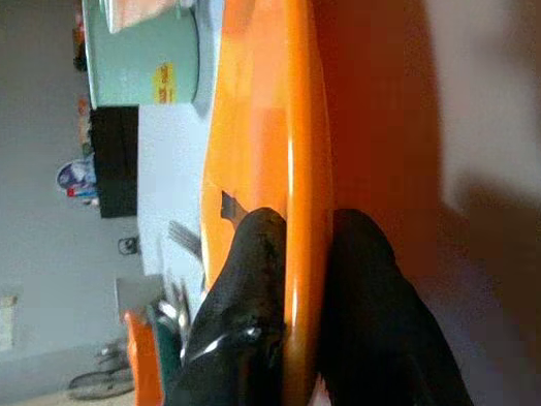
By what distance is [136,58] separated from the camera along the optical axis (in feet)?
0.958

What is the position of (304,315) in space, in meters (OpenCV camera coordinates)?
(0.005, 0.016, 0.062)

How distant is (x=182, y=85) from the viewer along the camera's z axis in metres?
0.324

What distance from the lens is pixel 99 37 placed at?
284 mm

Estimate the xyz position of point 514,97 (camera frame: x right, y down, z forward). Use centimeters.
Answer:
(4.8, -2.1, 8.0)

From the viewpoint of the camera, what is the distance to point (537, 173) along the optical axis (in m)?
0.077

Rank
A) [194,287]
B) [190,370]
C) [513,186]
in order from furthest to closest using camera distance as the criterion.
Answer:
[194,287] > [513,186] > [190,370]

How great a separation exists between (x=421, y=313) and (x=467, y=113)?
0.164 ft

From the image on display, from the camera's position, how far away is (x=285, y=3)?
6.6 centimetres

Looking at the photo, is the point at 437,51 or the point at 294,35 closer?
the point at 294,35

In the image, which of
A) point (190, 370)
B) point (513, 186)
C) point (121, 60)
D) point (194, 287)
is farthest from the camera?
point (194, 287)

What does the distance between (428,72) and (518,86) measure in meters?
0.023

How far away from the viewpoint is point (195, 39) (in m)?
0.316

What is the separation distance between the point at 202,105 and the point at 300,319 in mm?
302

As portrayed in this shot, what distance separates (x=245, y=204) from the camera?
0.642ft

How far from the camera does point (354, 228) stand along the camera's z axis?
76 mm

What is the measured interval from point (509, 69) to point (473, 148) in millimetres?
17

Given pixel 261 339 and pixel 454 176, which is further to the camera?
pixel 454 176

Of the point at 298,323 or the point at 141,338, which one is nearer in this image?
the point at 298,323

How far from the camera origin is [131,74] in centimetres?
29.4

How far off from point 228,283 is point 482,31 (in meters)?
0.072

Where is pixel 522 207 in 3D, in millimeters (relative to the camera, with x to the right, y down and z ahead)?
(49, 1, 80)

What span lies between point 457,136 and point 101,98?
10.61 inches
